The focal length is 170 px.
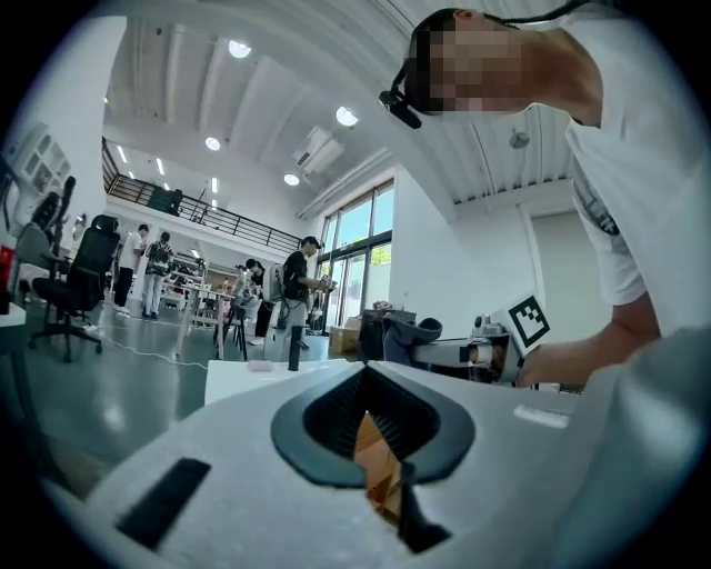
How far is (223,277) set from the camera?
220.89 inches

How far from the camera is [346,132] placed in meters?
3.714

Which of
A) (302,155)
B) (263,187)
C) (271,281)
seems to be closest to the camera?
(271,281)

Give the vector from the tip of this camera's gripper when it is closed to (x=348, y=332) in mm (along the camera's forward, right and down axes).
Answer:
(2855, -221, 881)

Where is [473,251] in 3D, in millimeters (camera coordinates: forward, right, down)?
(2206, 1700, -447)

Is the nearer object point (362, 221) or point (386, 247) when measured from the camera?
point (386, 247)

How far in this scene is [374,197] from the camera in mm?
4576

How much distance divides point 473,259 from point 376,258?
232.7 cm

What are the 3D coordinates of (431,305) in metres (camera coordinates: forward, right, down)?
(2.560, 1.151, 0.378)

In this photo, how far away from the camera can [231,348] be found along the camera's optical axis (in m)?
1.958

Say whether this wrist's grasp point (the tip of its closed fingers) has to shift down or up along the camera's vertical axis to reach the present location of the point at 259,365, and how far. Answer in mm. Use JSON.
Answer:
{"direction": "down", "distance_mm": 243}

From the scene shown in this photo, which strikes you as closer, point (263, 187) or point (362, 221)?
point (362, 221)

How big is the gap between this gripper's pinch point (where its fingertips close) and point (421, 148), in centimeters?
226.4

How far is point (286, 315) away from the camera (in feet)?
5.467

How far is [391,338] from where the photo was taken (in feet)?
0.667

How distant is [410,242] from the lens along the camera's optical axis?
3094 millimetres

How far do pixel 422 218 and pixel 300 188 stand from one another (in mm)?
5342

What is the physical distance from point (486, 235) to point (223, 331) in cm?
375.3

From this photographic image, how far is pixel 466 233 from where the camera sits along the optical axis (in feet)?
7.641

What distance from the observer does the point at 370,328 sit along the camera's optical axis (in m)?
2.185

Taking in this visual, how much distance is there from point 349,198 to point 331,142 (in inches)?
71.41

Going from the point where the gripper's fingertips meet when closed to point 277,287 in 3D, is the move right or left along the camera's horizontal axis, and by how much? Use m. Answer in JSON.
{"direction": "left", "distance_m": 0.888}

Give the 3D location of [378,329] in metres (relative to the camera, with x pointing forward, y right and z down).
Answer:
(2.086, 0.234, 0.614)

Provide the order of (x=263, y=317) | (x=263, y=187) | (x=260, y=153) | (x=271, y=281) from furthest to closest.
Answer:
(x=263, y=187), (x=260, y=153), (x=263, y=317), (x=271, y=281)

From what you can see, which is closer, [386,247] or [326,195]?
[386,247]

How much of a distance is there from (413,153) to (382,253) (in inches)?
101.69

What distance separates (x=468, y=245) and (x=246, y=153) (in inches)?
300.33
